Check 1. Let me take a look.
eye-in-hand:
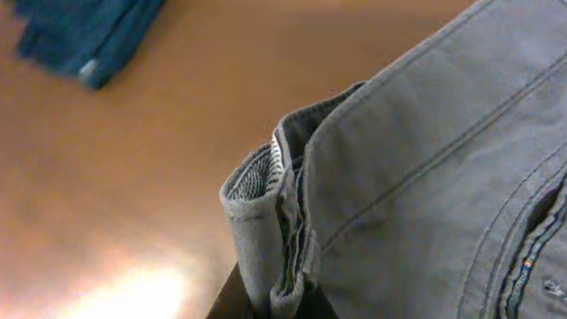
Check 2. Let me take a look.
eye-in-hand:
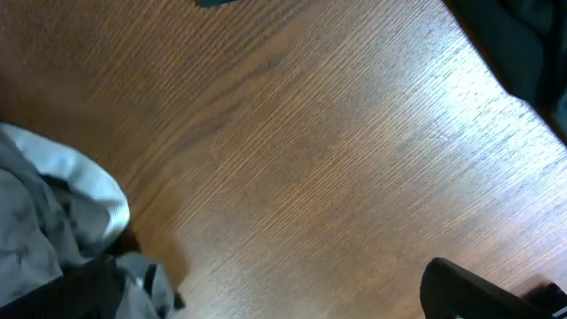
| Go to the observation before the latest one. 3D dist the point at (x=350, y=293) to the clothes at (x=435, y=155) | 11 cm. |
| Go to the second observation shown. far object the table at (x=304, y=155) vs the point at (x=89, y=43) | The table at (x=304, y=155). |
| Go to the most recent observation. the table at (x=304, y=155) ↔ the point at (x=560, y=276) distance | 27 cm. |
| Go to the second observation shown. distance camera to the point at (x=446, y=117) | 22 cm. |
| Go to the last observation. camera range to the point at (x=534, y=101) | 21 cm. |
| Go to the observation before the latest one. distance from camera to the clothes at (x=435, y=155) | 22 cm. |
